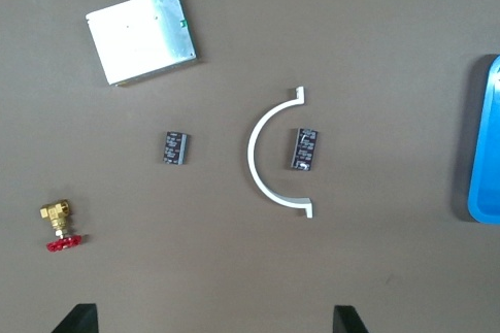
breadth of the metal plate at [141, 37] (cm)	13.3
